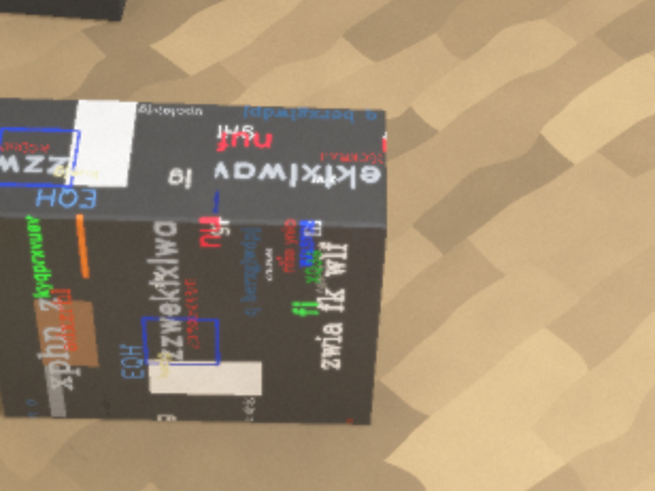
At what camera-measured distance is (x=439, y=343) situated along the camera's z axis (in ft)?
1.471

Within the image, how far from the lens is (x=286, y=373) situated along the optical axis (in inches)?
16.29

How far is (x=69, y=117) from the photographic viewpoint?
39.1 cm

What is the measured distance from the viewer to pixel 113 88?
506mm

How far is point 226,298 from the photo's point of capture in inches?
15.45

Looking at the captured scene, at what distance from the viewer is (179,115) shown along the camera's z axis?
1.287ft

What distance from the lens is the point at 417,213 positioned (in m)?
0.478

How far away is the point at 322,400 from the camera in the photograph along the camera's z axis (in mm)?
422
